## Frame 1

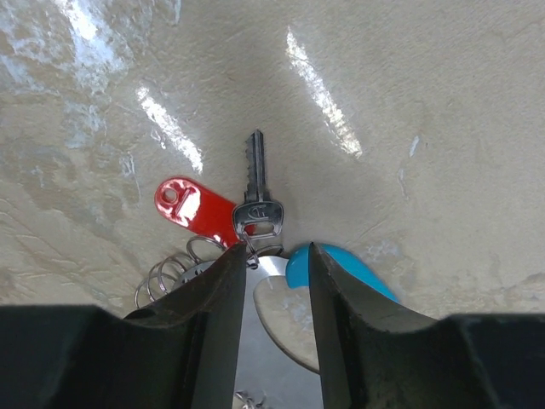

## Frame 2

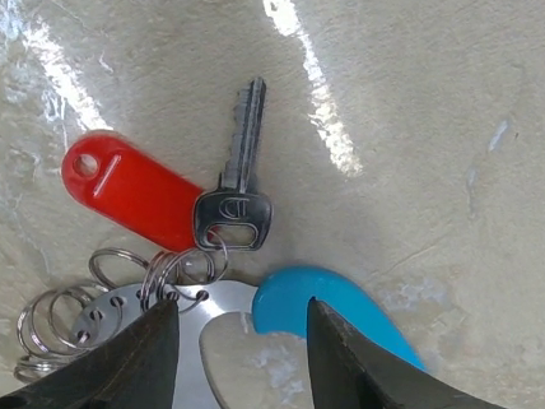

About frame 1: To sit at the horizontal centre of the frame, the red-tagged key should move right.
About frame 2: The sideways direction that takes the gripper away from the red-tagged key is right.
